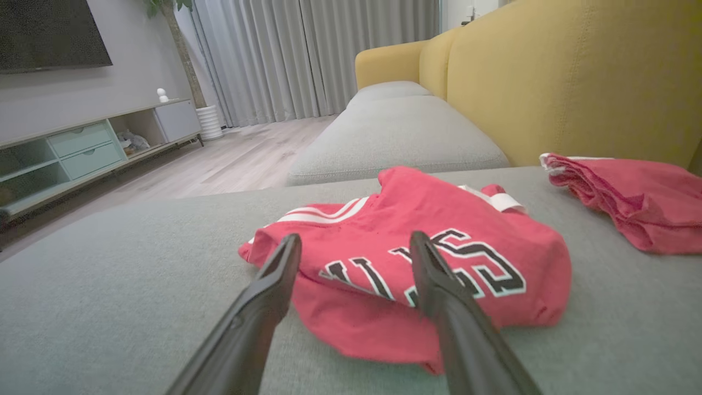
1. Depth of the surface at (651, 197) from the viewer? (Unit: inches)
approx. 9.5 inches
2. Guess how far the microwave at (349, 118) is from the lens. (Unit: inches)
not visible
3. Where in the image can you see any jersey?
(388, 230)
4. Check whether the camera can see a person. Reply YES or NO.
NO
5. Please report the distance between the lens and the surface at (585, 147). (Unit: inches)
approx. 20.1 inches
